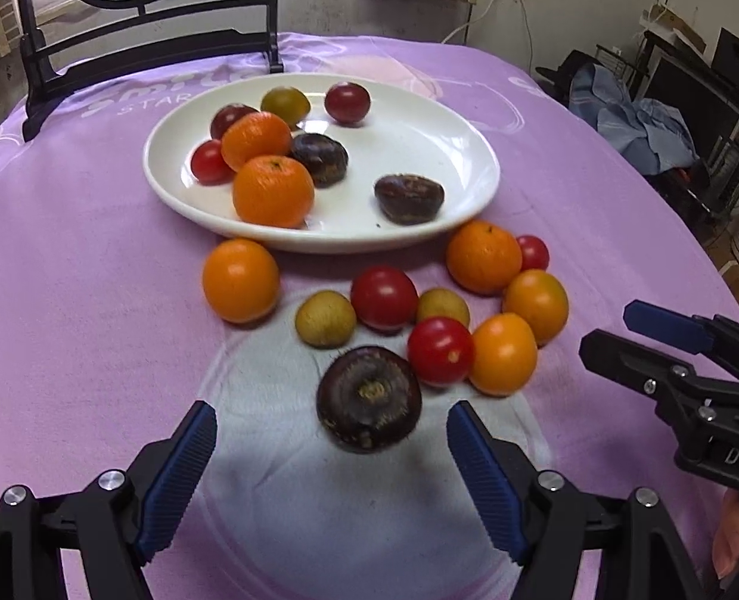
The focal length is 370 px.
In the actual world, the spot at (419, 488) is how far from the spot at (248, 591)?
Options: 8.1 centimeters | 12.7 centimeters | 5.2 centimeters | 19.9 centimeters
8.1 centimeters

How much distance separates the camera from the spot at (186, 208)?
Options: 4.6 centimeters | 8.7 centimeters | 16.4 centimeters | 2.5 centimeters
16.4 centimeters

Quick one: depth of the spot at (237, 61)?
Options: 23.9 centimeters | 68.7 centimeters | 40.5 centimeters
40.5 centimeters

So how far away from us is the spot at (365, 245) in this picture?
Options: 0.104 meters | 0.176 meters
0.176 meters

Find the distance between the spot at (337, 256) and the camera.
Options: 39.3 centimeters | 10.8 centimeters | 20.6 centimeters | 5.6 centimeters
20.6 centimeters

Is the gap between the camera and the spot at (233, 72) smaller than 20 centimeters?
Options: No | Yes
No

